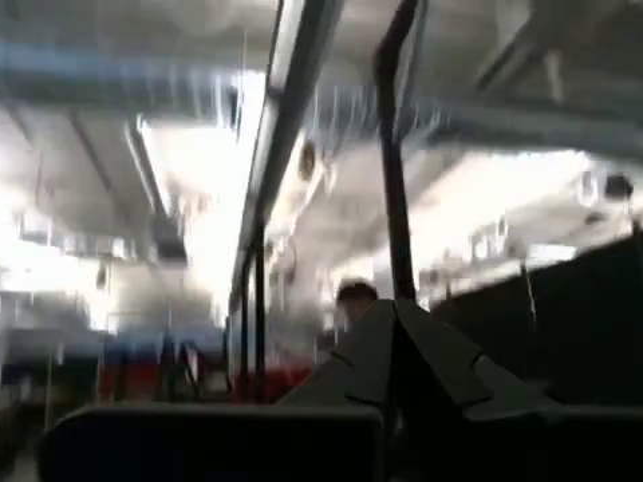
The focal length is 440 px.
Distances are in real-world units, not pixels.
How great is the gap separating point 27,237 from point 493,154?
264.1cm

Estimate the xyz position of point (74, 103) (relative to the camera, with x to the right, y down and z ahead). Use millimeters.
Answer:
(-918, -512, 1694)

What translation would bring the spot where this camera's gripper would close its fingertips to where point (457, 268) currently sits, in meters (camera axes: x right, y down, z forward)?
(0.883, 0.163, 2.710)

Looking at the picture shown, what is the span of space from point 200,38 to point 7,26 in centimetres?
57.5

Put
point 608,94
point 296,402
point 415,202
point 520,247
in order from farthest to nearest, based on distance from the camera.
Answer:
point 520,247
point 415,202
point 608,94
point 296,402

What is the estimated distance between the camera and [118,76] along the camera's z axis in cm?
156.6

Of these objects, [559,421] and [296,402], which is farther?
[296,402]

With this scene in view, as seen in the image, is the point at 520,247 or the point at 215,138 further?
the point at 520,247

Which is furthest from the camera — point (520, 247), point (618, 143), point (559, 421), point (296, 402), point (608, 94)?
point (520, 247)

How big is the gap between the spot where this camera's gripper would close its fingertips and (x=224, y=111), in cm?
169.6

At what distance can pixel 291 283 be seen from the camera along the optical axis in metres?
2.959

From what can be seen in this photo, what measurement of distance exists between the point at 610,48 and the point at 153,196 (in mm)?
2105

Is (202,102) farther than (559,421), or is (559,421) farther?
(202,102)

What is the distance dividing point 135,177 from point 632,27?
7.023 ft

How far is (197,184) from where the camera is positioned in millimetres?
2112

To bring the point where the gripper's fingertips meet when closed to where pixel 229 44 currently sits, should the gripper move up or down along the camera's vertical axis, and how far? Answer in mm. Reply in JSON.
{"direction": "up", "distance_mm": 646}

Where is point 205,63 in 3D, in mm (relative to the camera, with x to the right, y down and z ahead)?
(-384, -592, 1485)

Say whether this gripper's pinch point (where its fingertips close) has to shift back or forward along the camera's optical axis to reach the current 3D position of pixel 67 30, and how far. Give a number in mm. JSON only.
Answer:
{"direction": "forward", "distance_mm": 1299}

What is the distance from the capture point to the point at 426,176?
214.6 cm

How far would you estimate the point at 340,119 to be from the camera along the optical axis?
5.806 ft

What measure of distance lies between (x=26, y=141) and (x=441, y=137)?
1773 millimetres

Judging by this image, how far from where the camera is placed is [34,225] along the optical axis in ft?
8.359

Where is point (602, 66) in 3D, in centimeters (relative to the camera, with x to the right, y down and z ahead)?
(105.5, -65.9, 154.4)

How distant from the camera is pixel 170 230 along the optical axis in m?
2.562

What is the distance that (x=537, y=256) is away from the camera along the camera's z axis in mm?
2554

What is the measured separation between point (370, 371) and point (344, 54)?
157.8 centimetres

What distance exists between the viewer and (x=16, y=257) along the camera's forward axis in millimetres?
2883
